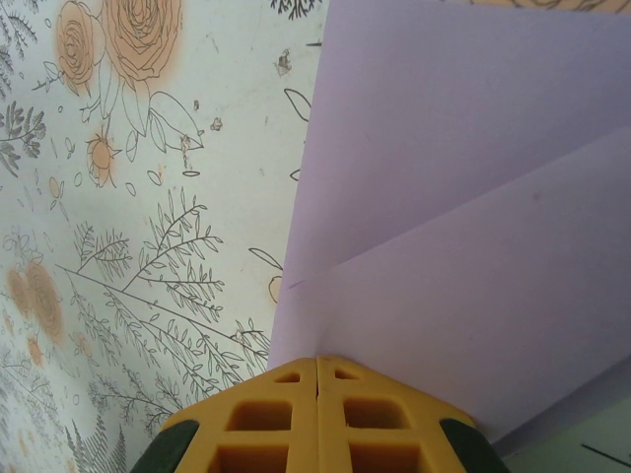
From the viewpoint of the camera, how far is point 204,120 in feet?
0.332

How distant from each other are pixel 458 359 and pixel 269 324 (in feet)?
0.162

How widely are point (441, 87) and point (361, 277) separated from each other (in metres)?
0.040

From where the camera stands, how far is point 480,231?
0.067 metres

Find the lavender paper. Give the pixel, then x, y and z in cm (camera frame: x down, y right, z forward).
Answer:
(463, 226), at (-0.2, 2.6, 6.9)

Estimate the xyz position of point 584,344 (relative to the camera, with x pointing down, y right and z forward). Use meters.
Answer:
(0.017, 0.042, 0.061)

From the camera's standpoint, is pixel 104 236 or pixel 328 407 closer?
pixel 328 407

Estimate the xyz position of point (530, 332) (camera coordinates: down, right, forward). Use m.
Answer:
(0.016, 0.036, 0.065)

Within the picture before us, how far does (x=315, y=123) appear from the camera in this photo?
0.081 meters

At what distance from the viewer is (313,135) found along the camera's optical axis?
0.082 meters

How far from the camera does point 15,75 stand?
169mm

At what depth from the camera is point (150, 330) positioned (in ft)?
0.471

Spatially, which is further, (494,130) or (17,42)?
(17,42)

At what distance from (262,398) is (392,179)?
0.157 ft

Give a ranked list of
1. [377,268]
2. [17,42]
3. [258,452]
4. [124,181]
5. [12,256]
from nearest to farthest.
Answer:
[258,452] → [377,268] → [124,181] → [17,42] → [12,256]

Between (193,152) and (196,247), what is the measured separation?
2.8 centimetres

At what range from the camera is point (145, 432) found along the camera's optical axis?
0.166 metres

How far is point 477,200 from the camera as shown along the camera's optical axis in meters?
0.067
